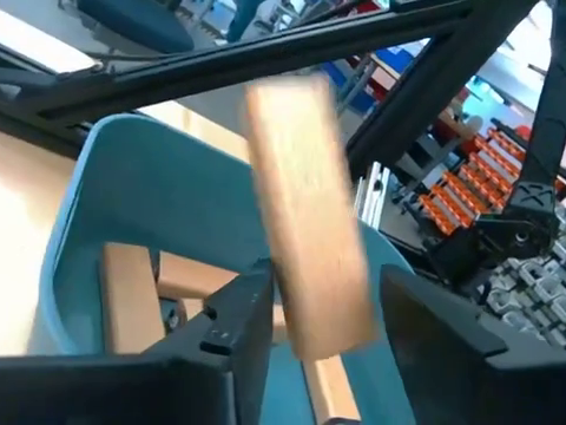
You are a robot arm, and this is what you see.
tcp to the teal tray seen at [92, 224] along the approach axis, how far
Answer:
8.3cm in the pointing direction.
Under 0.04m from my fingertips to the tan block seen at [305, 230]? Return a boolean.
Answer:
true
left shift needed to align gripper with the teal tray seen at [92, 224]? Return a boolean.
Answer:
true
